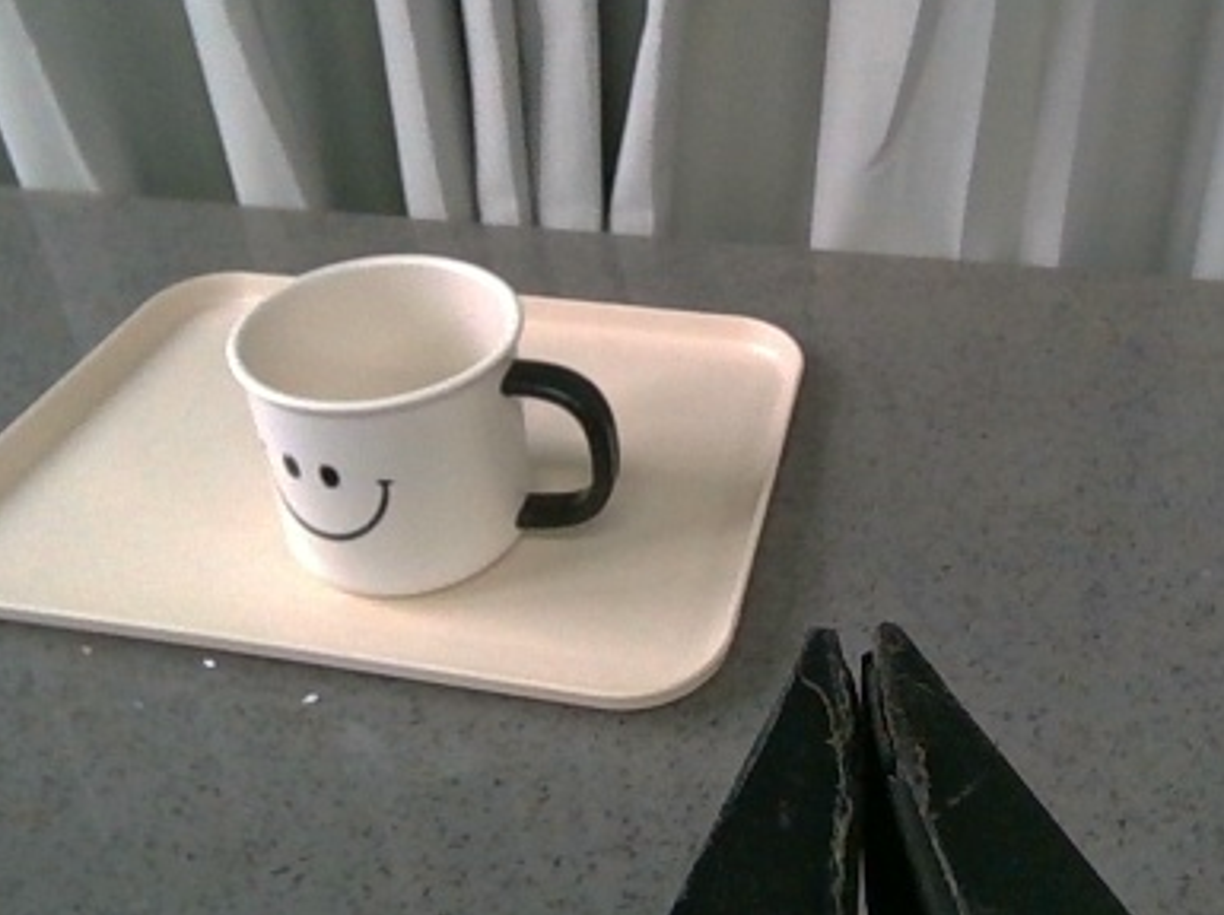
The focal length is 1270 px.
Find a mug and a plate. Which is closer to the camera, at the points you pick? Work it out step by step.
Mug: pixel (386, 427), depth: about 38.6 cm
Plate: pixel (84, 490), depth: about 48.6 cm
Comparison: 38.6 < 48.6
Closer: mug
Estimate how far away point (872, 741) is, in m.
0.08
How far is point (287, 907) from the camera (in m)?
0.34
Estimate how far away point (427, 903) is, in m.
0.34
